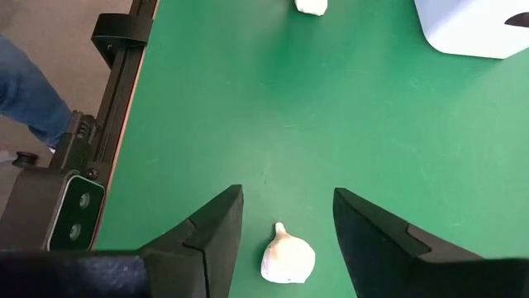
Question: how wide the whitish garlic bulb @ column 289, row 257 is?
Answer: 3.4 centimeters

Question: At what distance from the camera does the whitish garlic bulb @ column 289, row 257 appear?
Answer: 17.0 centimeters

